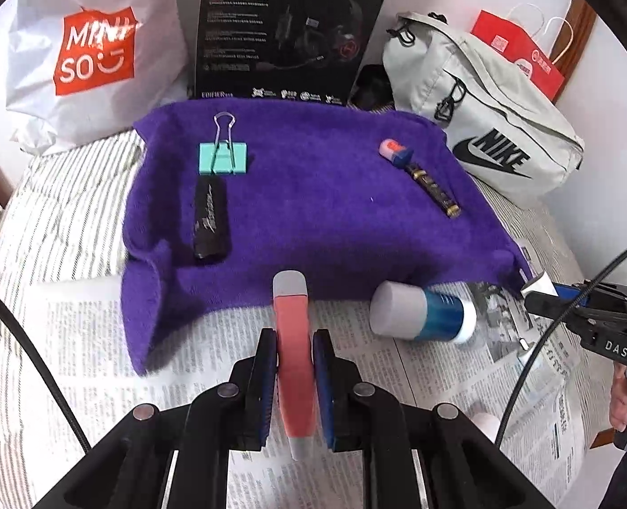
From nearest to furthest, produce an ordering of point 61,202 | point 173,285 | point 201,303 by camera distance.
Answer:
1. point 173,285
2. point 201,303
3. point 61,202

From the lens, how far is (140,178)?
0.165 m

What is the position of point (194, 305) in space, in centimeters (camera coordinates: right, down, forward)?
(-6.9, 3.0, 14.7)

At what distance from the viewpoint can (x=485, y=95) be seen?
27.7 centimetres

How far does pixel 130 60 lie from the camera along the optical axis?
0.161 meters

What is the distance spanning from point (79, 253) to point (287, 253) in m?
0.168

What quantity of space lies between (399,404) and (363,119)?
0.307m

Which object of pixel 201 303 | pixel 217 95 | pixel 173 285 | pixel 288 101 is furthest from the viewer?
pixel 217 95

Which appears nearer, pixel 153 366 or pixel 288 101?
pixel 153 366

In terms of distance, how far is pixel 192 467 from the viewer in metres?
0.044

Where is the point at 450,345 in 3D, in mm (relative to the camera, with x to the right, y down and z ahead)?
(112, 71, 194)

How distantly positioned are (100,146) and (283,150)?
0.687 feet

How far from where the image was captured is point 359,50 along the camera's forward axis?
28.1 centimetres

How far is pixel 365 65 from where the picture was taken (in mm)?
389

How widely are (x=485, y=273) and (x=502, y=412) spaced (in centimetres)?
13.1

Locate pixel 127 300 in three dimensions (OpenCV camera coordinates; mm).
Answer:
(-98, 24, 120)

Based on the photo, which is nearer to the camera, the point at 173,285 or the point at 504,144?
the point at 173,285

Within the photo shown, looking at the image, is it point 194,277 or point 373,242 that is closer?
point 194,277

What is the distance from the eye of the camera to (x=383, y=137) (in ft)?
1.023

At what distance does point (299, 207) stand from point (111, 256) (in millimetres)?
156

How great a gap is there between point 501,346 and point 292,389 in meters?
0.216

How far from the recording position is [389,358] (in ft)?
0.579

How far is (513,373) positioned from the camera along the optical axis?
192mm
